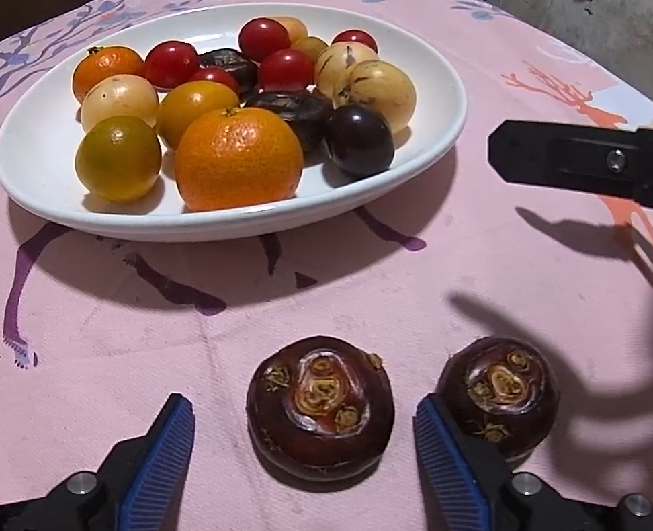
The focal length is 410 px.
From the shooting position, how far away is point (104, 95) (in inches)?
6.82

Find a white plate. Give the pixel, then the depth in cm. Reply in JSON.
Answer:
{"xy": [41, 153], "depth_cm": 17.9}

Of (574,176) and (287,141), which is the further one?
(287,141)

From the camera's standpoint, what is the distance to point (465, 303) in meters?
0.151

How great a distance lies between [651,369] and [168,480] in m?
0.185

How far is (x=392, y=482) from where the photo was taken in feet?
0.352

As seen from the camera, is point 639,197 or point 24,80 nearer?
point 639,197

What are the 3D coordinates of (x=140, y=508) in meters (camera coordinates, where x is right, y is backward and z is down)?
(-0.037, -0.066, 0.048)

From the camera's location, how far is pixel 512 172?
0.114 m

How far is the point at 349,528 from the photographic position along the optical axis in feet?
0.320

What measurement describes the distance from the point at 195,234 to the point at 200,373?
0.045 meters

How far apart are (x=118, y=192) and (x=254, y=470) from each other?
116 millimetres

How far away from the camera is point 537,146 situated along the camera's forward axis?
0.345ft

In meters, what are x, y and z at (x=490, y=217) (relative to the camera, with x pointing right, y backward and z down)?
(0.077, -0.183, -0.023)

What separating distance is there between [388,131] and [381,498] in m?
0.136

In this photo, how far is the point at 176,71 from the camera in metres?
0.189

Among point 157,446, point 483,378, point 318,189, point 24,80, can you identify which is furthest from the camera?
point 24,80

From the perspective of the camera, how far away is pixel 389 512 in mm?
101
